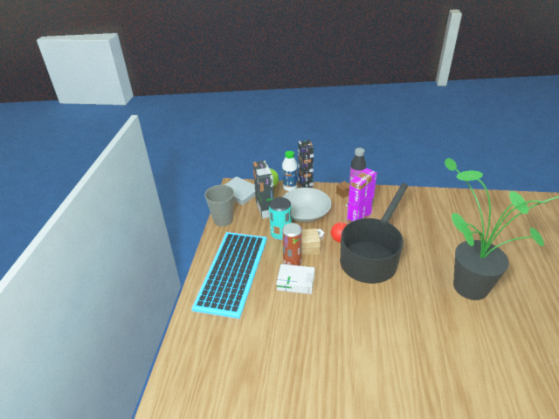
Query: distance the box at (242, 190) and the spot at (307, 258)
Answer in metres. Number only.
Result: 0.38
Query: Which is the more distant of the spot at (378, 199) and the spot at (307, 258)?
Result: spot at (378, 199)
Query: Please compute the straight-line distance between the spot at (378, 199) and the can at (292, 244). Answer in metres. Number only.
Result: 0.45
